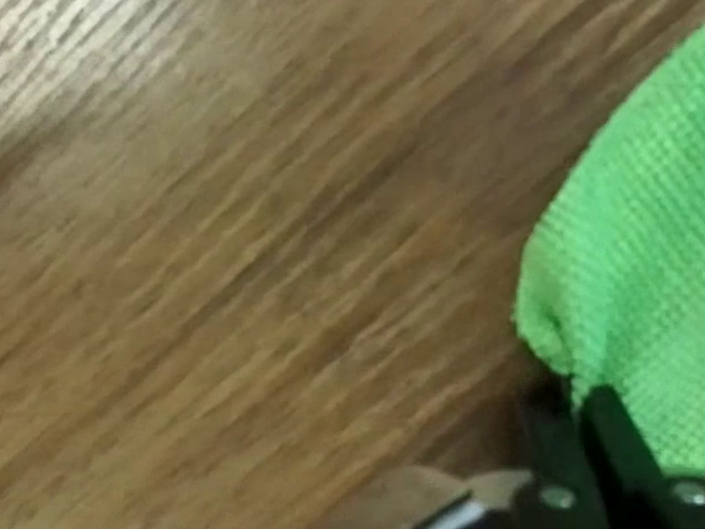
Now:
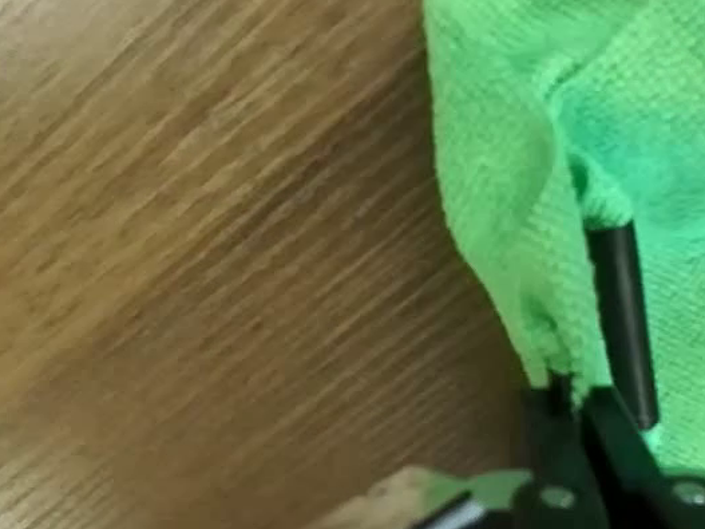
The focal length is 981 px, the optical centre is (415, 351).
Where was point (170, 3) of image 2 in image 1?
[302, 210]
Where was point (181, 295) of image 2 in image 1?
out of view
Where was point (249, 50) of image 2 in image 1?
[401, 264]
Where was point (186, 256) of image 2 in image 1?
[316, 517]
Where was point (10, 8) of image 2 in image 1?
[101, 223]
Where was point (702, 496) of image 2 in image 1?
on the gripper
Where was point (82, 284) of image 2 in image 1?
out of view
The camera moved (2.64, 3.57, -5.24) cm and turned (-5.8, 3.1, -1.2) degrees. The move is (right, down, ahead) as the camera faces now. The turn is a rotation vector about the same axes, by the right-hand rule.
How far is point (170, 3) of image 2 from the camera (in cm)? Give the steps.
Match in image 1: (302, 210)
Lens distortion: small
Corrected for the turn = (302, 210) rotated by (5.8, -3.1, 1.2) degrees = (249, 102)
Disparity in y = 102 - 3 = 99 px
Pixels from centre = 102 - 351 = -249 px
Depth = (focal length * move down - pixels from centre * move ahead) / disparity = (981 * 3.57 - (-249) * (-5.24)) / 99 = (3502.17 - 1304.76) / 99 = 2197.41 / 99 = 22.2 cm
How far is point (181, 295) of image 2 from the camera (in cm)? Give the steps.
Match in image 1: out of view, so can't triangulate
Estimated depth: about 24.5 cm
